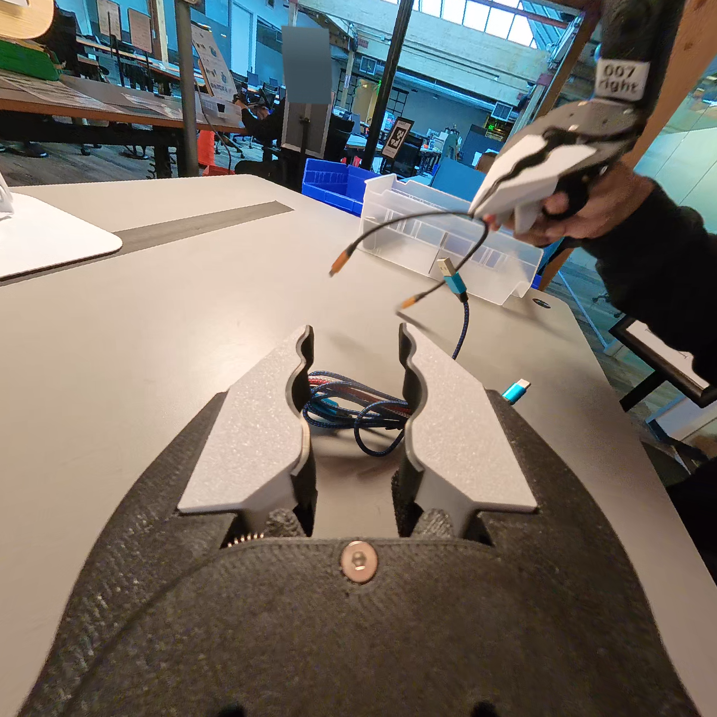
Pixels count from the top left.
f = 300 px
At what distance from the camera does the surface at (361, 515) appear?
Roughly 0.177 m from the viewpoint.
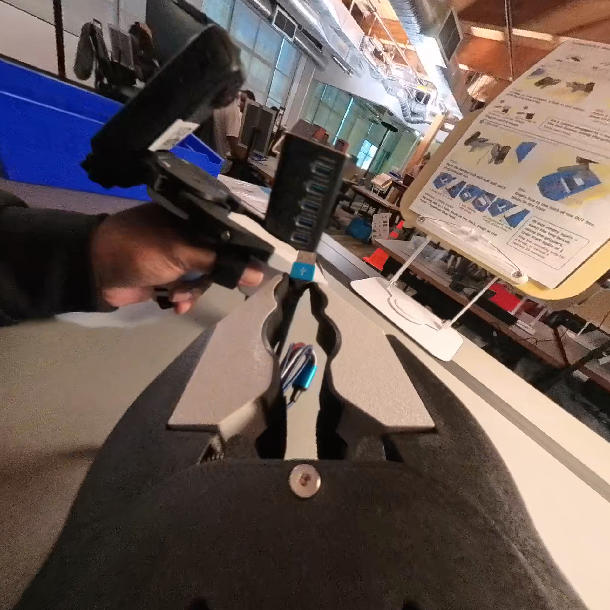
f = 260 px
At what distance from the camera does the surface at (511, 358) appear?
Roughly 1.406 m from the viewpoint.
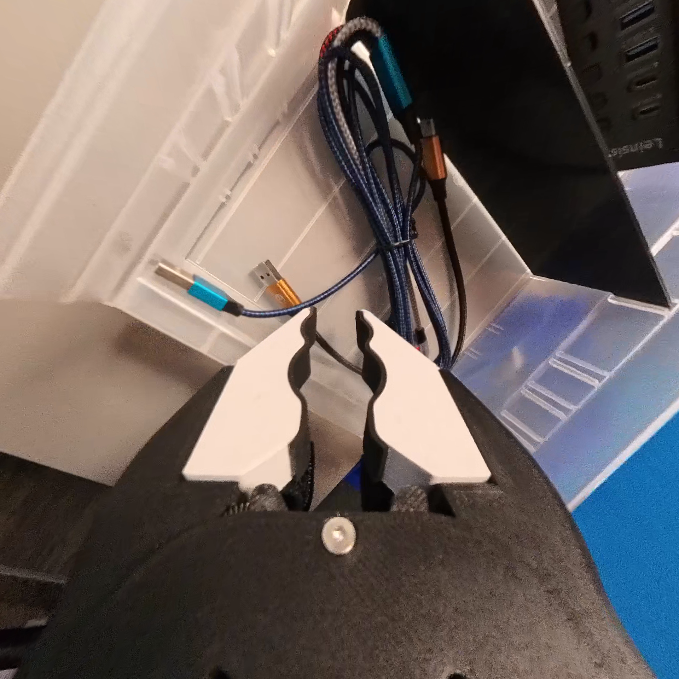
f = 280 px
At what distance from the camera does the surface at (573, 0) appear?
Roughly 0.140 m from the viewpoint.
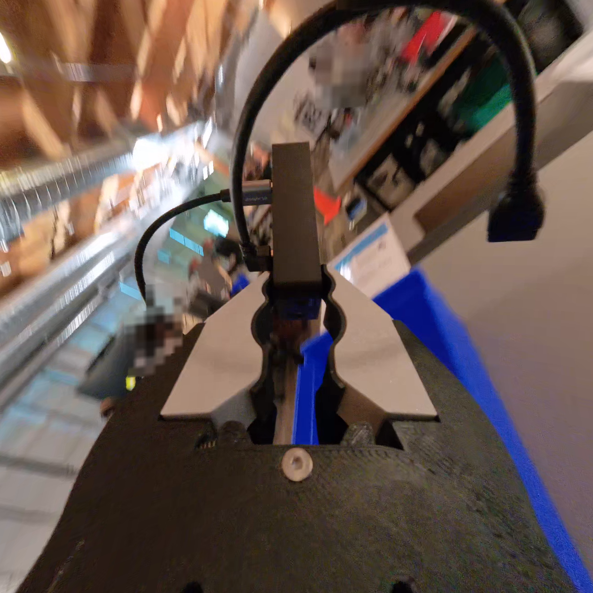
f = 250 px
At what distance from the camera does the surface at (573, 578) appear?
Roughly 0.138 m from the viewpoint.
